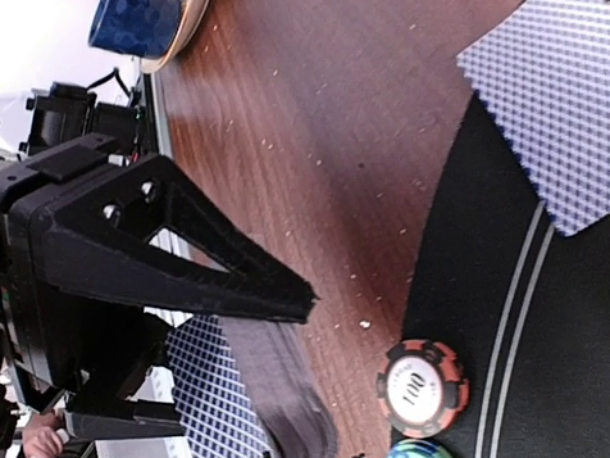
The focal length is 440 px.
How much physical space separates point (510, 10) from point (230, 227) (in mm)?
139

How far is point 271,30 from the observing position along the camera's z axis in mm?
293

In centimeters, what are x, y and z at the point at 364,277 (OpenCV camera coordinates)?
(2.8, 2.3, 20.3)

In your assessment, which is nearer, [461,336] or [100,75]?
[461,336]

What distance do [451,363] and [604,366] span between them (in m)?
0.056

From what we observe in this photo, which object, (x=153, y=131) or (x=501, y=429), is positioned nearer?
(x=501, y=429)

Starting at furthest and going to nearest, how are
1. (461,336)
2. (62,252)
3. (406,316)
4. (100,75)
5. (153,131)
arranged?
(100,75)
(153,131)
(406,316)
(461,336)
(62,252)

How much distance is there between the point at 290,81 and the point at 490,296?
184 millimetres

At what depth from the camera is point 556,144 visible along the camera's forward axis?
0.421ft

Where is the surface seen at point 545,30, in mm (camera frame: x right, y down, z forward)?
(87, -74, 132)

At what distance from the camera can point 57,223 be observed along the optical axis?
0.322 ft

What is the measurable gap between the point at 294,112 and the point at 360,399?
0.553ft

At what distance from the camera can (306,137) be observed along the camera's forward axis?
0.813 ft

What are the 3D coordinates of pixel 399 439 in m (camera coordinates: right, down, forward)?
(0.041, 0.091, 0.171)

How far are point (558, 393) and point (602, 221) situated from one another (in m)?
0.058

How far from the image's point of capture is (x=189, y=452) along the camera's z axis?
338mm

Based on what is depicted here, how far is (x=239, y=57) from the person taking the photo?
327 mm

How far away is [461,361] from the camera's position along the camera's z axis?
153 millimetres

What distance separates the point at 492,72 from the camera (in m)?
0.148

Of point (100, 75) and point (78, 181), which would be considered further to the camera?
point (100, 75)

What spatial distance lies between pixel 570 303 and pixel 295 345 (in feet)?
0.296

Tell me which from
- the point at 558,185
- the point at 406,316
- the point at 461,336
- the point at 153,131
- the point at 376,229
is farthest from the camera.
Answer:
the point at 153,131

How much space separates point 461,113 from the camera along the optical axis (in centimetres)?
16.6
